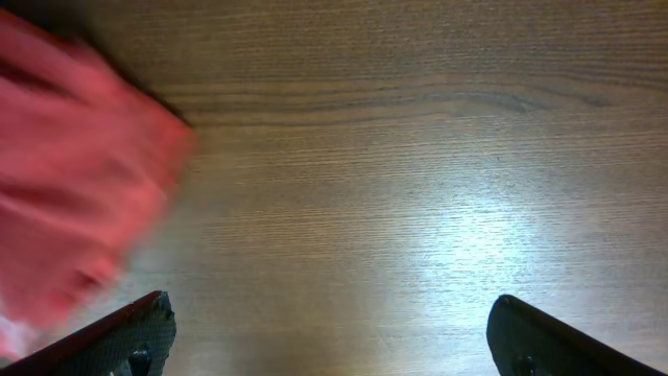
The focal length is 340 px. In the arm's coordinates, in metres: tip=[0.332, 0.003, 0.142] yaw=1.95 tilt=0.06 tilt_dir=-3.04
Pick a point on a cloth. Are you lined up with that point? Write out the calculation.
Cloth: pixel (94, 142)
Going straight down, the gripper lands at: (328, 158)
Offset right in the image ≈ -0.161 m
Offset up in the image ≈ 0.011 m
Image right, in the arm's axes = (cos(yaw), sin(yaw)) = (cos(1.95), sin(1.95)) = (-0.370, 0.929)
Image up, in the arm's axes = (-sin(yaw), cos(yaw)) = (-0.929, -0.370)
Move = offset right × image right + offset up × image up = -0.161 × (-0.370, 0.929) + 0.011 × (-0.929, -0.370) = (0.049, -0.154) m
Goal = tip + move = (0.332, 0.003) + (0.049, -0.154) = (0.381, -0.151) m
Length of the move = √(0.049² + (-0.154)²) = 0.162 m
Lined up (within 0.02 m)? 0.162 ≥ 0.02, so no
